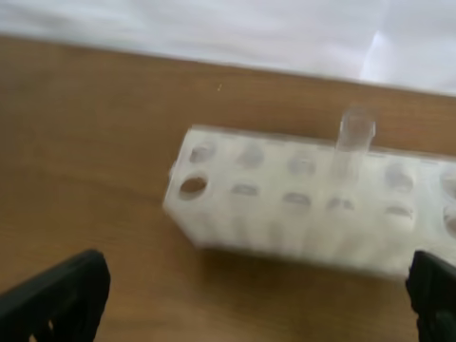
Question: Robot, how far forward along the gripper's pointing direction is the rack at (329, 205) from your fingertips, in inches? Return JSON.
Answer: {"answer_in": 2.9}

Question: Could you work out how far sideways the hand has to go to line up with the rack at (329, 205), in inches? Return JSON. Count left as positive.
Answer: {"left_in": -1.4}

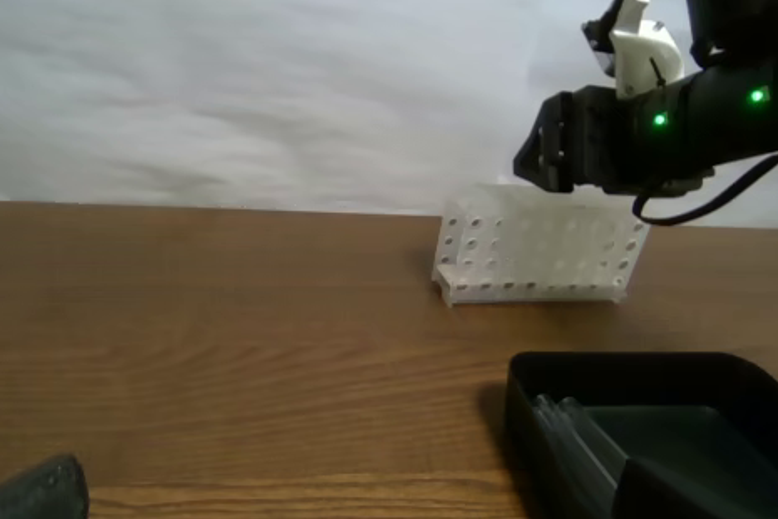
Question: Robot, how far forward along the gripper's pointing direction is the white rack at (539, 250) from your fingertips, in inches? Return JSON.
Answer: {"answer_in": 14.7}

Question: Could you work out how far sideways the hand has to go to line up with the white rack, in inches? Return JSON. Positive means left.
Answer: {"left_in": -6.2}

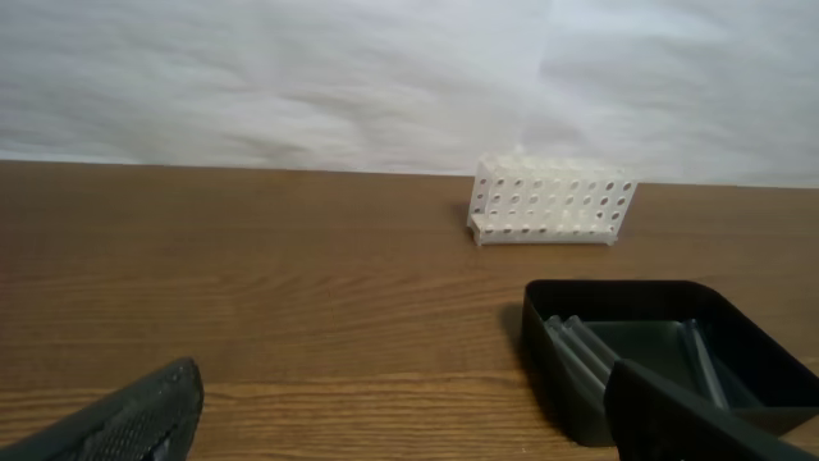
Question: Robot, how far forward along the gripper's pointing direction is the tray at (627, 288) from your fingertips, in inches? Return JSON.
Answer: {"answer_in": 9.5}

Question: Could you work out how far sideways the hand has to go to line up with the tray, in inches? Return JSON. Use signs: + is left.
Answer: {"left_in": -7.7}

